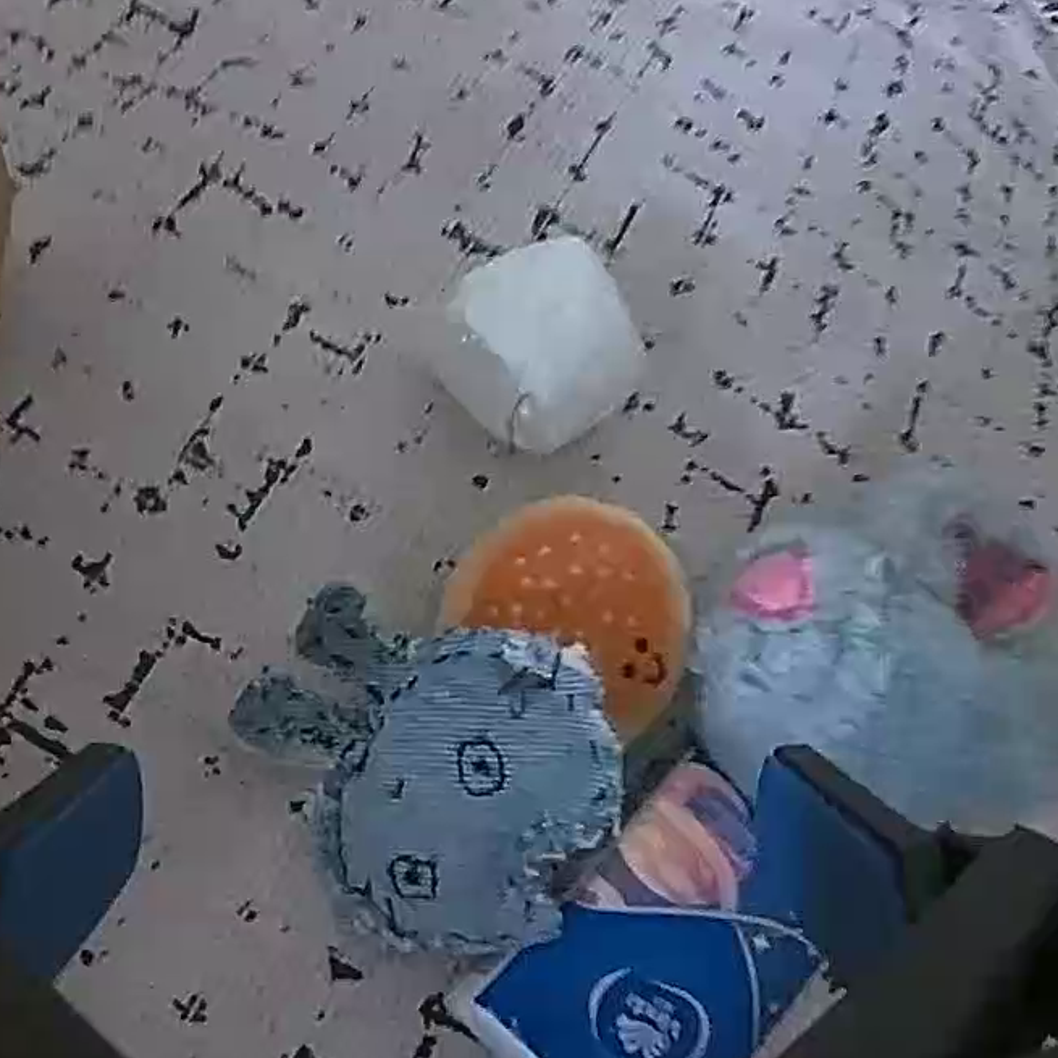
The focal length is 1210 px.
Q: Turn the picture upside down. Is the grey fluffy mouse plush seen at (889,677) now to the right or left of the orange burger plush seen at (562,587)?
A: left
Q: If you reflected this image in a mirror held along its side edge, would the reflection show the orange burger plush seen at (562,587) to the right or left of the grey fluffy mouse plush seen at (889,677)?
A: right
